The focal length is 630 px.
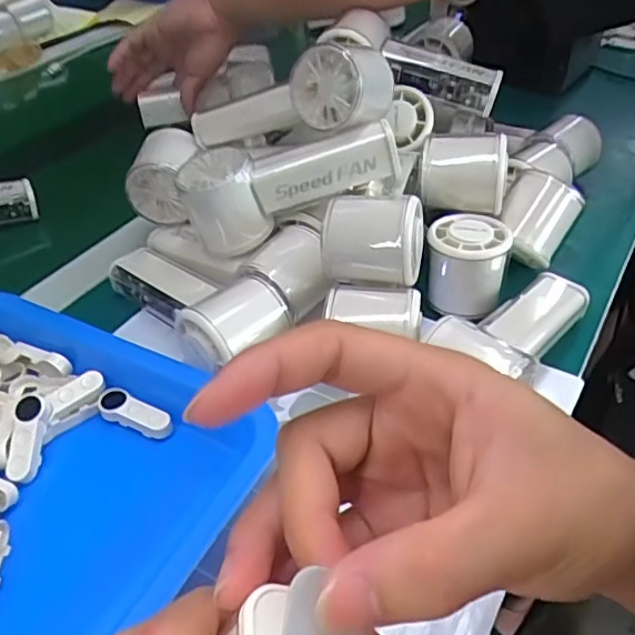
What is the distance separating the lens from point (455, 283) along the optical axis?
0.444 metres

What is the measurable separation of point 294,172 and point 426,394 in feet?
0.928

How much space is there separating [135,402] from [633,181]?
54.0 cm

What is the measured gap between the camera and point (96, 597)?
31.4cm

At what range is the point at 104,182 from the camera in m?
0.613

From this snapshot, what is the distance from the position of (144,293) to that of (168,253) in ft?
0.157

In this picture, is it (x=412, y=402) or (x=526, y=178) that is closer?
(x=412, y=402)

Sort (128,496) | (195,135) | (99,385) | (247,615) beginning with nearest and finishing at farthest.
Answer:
(247,615) → (128,496) → (99,385) → (195,135)

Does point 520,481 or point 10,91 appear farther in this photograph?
point 10,91

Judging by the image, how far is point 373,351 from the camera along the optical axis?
17.4 centimetres

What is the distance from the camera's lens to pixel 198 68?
649 millimetres

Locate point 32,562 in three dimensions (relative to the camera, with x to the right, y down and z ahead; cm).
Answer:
(-14.6, 12.6, 32.1)

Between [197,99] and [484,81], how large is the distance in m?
0.322

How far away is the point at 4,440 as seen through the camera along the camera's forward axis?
0.355 m

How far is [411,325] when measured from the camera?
37.8cm

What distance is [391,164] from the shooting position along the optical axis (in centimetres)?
43.4

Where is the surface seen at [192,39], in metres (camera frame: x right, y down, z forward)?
(-0.123, -0.275, 0.618)

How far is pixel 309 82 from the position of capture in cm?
42.6

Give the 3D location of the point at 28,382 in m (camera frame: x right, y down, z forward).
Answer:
(-0.188, 0.042, 0.407)

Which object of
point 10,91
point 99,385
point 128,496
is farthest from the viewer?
point 10,91

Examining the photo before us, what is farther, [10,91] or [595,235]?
[10,91]

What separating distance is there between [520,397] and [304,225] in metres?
0.295

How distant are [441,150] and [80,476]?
32.0cm
